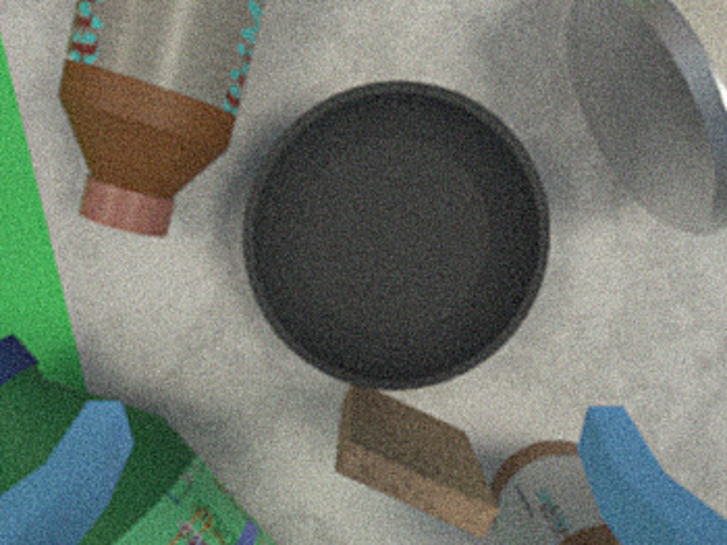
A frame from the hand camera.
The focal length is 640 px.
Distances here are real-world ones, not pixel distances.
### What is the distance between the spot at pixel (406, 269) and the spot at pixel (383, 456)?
8 cm

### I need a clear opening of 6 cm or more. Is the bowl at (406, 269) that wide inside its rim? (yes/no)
Yes

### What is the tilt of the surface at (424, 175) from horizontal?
0 deg

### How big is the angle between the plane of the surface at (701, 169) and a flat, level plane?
90 deg

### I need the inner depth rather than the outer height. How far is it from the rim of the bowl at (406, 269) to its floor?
2 cm

